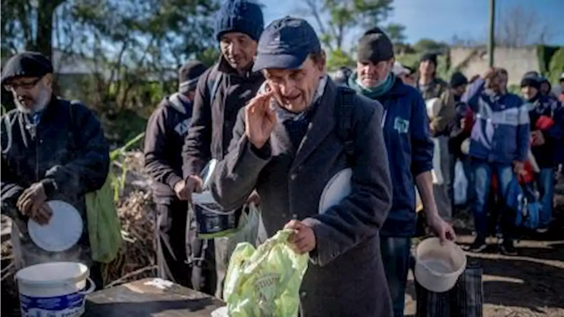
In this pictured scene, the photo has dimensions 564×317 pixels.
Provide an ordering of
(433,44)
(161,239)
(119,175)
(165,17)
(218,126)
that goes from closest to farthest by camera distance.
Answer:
(218,126)
(161,239)
(119,175)
(165,17)
(433,44)

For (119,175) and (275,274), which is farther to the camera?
(119,175)

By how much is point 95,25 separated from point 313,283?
14.8m

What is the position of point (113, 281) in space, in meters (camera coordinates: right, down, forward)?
(-1.29, 0.94, 4.85)

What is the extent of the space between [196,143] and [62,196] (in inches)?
28.1

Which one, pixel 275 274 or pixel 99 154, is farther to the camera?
pixel 99 154

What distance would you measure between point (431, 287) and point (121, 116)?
13993mm

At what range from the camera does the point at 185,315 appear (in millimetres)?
2363

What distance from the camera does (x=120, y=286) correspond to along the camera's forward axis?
2713mm

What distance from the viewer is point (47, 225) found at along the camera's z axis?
302 centimetres

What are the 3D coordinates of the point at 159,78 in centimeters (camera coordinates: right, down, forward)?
(-319, -209, 1650)

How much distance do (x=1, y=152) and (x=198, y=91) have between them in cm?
107

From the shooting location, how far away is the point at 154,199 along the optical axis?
4332 mm

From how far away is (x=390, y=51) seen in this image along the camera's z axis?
3.28 metres

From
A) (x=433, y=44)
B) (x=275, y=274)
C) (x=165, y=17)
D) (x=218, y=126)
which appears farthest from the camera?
(x=433, y=44)

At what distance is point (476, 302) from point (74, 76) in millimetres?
15262

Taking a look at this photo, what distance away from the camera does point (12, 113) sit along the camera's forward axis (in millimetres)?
3334

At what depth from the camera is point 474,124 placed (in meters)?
6.55

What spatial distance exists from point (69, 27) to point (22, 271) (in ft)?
46.4

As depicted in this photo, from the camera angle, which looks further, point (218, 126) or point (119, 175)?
point (119, 175)

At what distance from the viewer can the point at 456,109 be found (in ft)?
23.1

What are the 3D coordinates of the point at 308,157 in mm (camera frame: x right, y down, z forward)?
(84, -4, 2023)

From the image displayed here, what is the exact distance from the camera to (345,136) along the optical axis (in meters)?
2.04
